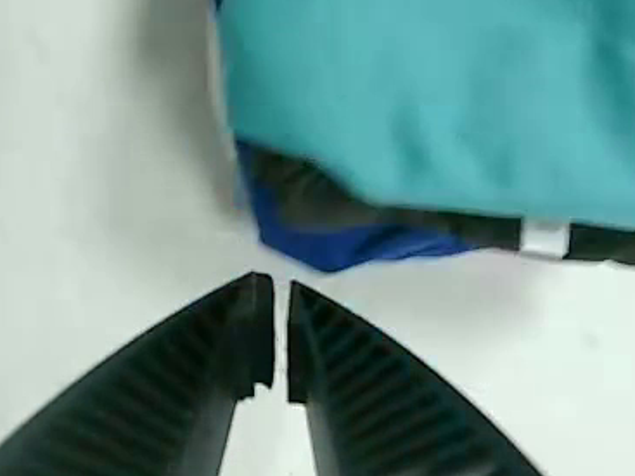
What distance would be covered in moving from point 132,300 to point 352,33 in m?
0.14

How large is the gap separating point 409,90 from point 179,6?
119 millimetres

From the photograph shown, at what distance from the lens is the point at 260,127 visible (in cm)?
24.5

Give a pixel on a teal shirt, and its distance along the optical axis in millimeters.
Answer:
(490, 16), 261 millimeters

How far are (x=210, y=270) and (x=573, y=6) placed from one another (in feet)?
0.55

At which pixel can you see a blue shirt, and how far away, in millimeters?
(327,238), 260 millimeters

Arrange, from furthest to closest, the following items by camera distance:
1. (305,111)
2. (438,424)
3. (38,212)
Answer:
1. (38,212)
2. (305,111)
3. (438,424)

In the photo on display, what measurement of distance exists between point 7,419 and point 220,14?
0.17 metres

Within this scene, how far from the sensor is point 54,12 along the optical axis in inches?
12.01

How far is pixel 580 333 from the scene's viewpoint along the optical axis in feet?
1.13

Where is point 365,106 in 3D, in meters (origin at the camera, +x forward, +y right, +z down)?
(0.244, 0.015, -0.042)

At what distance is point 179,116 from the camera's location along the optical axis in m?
0.31

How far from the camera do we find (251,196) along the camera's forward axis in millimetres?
270

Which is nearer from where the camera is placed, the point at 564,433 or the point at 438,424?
the point at 438,424

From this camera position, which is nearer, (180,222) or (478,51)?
(478,51)

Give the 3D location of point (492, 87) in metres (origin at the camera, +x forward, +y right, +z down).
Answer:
(0.253, 0.057, -0.049)

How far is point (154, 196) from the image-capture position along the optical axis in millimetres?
310

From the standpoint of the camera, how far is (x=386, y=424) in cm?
9.9

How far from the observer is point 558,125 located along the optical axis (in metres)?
0.25
